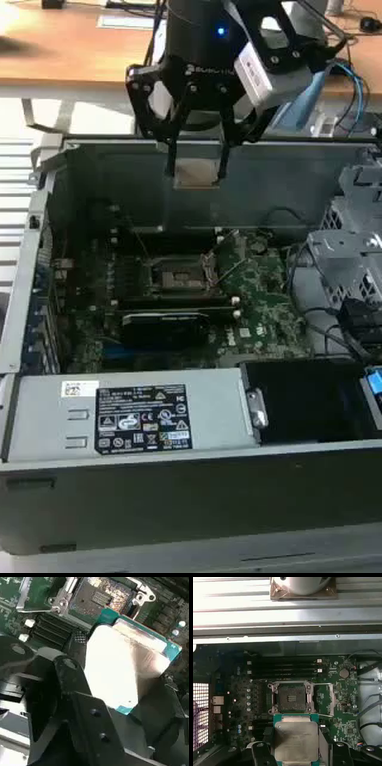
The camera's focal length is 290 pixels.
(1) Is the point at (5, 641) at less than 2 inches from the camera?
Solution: no
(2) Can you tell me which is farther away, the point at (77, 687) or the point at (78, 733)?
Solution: the point at (77, 687)
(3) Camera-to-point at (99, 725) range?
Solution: 3.2 inches
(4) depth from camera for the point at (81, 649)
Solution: 5.3 inches
